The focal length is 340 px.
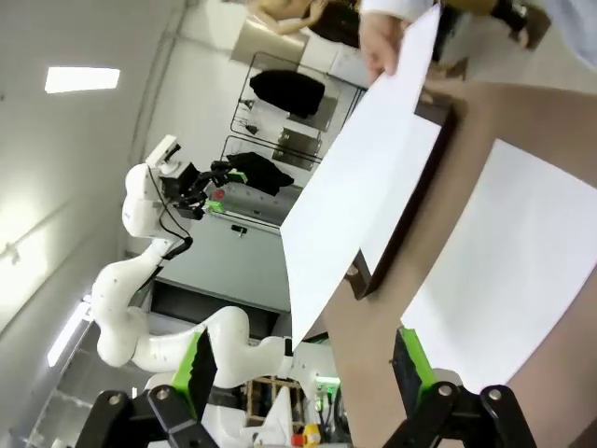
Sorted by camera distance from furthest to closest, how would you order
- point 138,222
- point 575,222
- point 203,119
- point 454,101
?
point 203,119, point 138,222, point 454,101, point 575,222

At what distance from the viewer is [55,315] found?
2.717 m

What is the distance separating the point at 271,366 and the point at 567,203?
0.791 meters

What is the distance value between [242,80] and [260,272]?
8.882ft

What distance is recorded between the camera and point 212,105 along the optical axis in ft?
12.953

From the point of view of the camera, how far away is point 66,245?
2.782 meters

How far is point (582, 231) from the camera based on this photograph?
0.726ft

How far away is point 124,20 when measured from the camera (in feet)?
8.002

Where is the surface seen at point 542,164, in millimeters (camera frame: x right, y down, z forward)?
(255, -72, 286)

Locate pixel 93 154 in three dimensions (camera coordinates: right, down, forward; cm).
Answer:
(-209.5, -79.7, 291.5)

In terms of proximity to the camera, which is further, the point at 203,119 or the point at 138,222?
the point at 203,119

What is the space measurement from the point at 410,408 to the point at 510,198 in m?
0.316

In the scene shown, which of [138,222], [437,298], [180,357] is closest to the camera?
[437,298]

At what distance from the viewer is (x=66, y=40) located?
1.786m

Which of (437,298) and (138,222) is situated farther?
(138,222)

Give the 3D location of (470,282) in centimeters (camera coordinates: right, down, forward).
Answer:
(20.0, 5.8, 36.0)

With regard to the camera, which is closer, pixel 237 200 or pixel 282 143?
pixel 282 143

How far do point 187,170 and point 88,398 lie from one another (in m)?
3.323

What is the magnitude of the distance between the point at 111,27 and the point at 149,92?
1.411 m

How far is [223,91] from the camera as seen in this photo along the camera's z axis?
387.7 cm

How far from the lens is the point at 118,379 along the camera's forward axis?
3.105 metres

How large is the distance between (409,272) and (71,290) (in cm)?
371.2

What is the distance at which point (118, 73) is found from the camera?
2.822 meters
